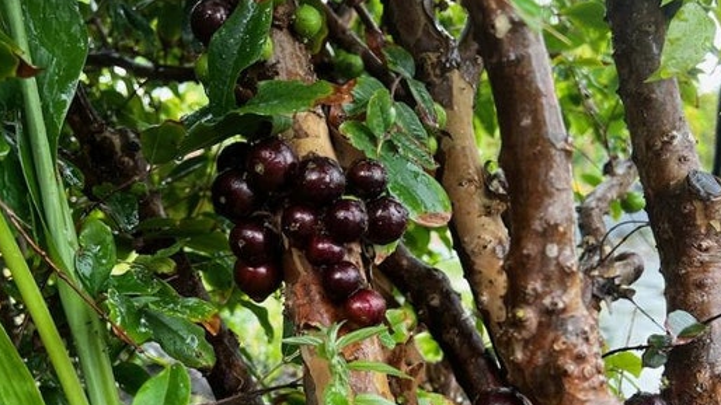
Operator: Quick check: how far is the cluster of dark purple fruit near column 306, row 219 from the green leaf near column 236, row 51 (mm)?
Robot: A string stretched from the cluster of dark purple fruit near column 306, row 219 to the green leaf near column 236, row 51 would measure 73mm.
Operator: Which sits in front relative to the camera, the cluster of dark purple fruit near column 306, row 219 or the point at column 561, row 296?
Robot: When the cluster of dark purple fruit near column 306, row 219 and the point at column 561, row 296 are compared by distance to the camera, the closer is the point at column 561, row 296.
Operator: I want to know how far the green leaf near column 236, row 51 is from the camera. Report lengths in mm.
Robot: The camera is separated from the green leaf near column 236, row 51 by 480mm.
Operator: Which of the point at column 557, row 296 and the point at column 344, row 287 is the camera farther from?
Robot: Between the point at column 557, row 296 and the point at column 344, row 287, the one lying at greater depth is the point at column 344, row 287.
Operator: Estimate how far from the lens the point at column 665, row 114 is. Report lengths in mm.
Robot: The camera is separated from the point at column 665, row 114 by 520mm.
